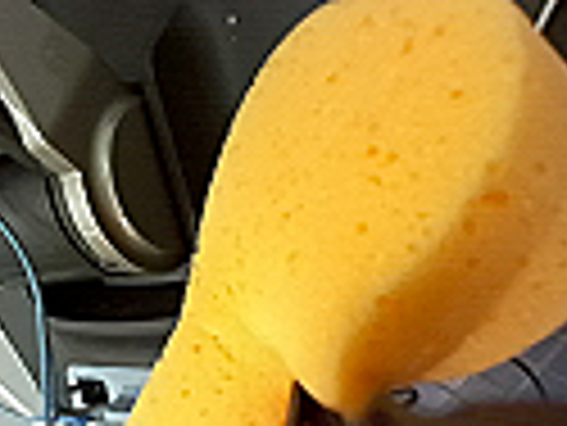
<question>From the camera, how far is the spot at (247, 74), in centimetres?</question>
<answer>~25.6 centimetres</answer>
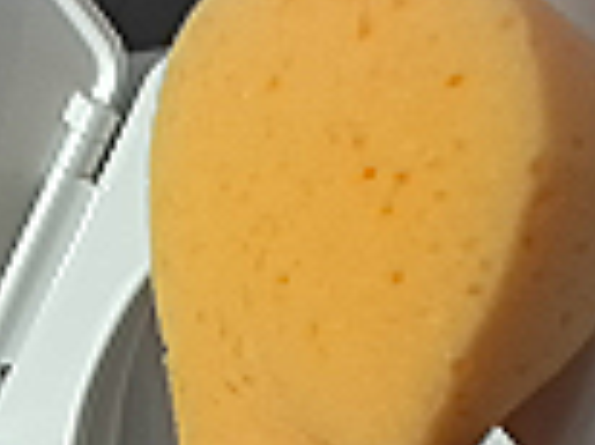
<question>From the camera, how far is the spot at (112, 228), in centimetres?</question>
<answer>~28.5 centimetres</answer>
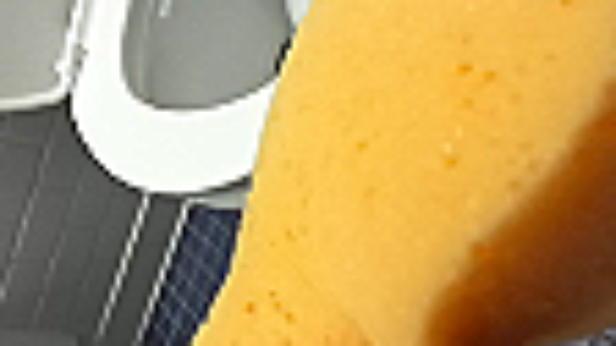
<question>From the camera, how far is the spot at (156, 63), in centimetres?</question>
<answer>~60.1 centimetres</answer>
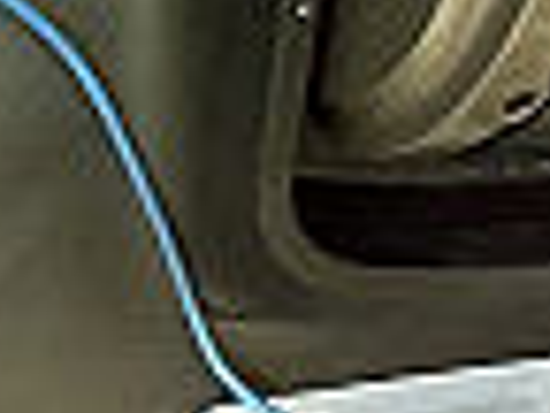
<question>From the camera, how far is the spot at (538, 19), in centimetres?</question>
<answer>~13.0 centimetres</answer>
